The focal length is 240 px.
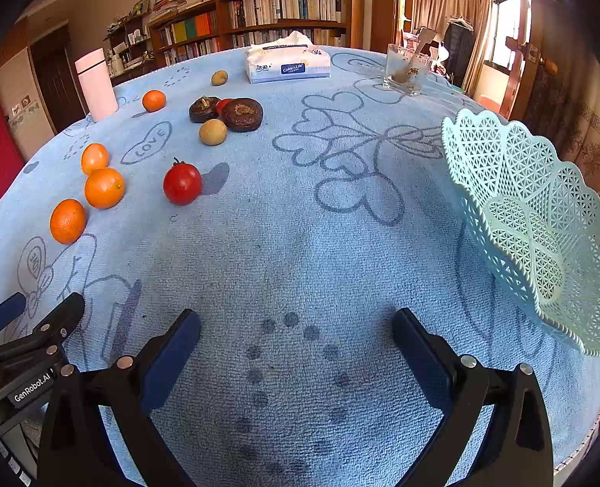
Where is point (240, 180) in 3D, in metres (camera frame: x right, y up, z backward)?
(-0.043, 0.046, -0.166)

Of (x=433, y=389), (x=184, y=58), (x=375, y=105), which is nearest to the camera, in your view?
(x=433, y=389)

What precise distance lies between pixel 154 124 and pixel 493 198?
379 millimetres

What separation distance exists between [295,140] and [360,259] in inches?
4.92

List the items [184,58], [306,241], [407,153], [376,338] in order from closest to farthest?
1. [376,338]
2. [306,241]
3. [407,153]
4. [184,58]

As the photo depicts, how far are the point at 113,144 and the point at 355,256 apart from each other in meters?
0.320

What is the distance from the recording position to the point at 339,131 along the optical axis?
0.201 m

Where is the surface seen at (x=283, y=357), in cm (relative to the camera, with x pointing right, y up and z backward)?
(-0.7, -5.0, -9.7)

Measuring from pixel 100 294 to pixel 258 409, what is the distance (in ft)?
0.397

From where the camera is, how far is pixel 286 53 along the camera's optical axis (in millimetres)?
271

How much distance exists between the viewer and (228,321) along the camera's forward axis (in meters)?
0.108

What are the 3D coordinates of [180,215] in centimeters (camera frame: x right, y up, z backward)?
(-8.1, 1.9, -14.8)

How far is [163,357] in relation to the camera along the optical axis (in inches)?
2.72

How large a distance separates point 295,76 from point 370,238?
0.300 metres

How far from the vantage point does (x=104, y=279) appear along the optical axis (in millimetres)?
118

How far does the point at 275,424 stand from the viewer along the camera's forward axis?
77 millimetres

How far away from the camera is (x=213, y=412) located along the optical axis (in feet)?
0.260

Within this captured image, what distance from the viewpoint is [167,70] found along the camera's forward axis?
1.199 ft

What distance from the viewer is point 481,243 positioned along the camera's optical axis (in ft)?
0.297

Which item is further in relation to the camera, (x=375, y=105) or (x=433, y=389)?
(x=375, y=105)

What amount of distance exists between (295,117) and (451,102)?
0.272 m

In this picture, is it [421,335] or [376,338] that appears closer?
[421,335]

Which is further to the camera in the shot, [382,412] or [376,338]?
[376,338]
